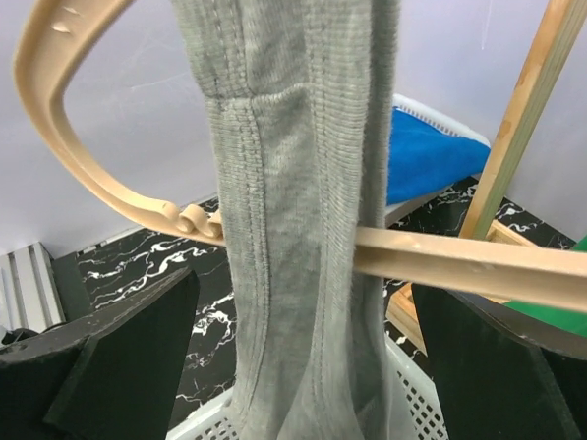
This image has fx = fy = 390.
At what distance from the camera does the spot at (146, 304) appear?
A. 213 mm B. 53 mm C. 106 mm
C
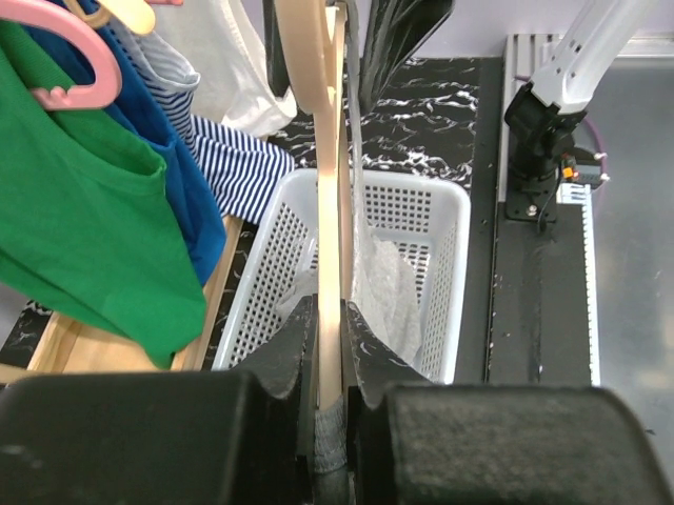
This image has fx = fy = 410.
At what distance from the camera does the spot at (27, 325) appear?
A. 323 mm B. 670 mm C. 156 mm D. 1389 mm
B
